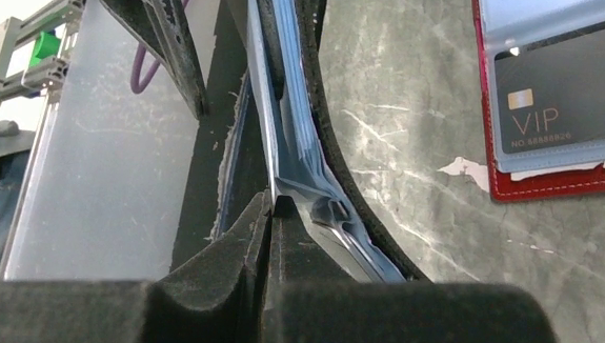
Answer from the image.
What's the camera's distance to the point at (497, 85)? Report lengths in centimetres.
Somewhere near 22.8 centimetres.
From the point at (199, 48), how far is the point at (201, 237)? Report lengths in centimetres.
~18.6 centimetres
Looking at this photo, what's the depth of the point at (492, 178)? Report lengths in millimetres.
About 225 millimetres.
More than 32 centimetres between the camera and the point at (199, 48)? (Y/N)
Y
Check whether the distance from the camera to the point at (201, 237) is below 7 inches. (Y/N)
N
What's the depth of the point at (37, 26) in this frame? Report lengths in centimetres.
Its depth is about 80.0 centimetres.
